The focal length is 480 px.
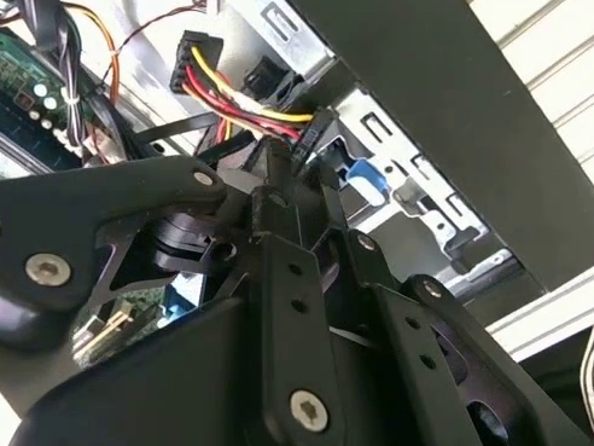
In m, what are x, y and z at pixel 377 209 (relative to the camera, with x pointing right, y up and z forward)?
(0.032, 0.006, 0.197)

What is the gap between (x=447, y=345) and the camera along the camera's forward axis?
11.1 cm

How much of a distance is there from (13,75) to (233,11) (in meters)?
0.146

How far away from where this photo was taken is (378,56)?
0.462ft

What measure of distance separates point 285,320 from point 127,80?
11.14 inches

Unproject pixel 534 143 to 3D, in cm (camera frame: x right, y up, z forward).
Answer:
(7.7, 2.6, 16.1)

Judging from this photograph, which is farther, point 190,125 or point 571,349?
point 571,349

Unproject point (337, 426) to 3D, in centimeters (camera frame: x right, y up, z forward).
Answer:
(0.5, -2.7, 6.5)

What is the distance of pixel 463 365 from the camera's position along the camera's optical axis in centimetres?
10.8

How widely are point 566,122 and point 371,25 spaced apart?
0.279 m

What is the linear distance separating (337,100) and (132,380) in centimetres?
11.5

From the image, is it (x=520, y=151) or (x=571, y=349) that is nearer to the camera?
(x=520, y=151)

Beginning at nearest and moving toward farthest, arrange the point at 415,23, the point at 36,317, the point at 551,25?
the point at 36,317
the point at 415,23
the point at 551,25

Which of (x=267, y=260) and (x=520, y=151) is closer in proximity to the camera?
(x=267, y=260)

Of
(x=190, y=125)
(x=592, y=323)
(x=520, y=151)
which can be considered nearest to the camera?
(x=520, y=151)

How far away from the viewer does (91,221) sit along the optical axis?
7.9cm

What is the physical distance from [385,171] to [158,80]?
0.650 ft

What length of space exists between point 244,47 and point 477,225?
19.3 centimetres

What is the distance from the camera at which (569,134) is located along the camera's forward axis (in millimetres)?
359

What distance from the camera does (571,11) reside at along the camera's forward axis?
0.311 metres

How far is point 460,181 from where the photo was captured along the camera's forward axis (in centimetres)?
16.7

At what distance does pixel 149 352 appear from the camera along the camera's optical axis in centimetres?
6.7

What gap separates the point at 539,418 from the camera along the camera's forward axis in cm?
9.2
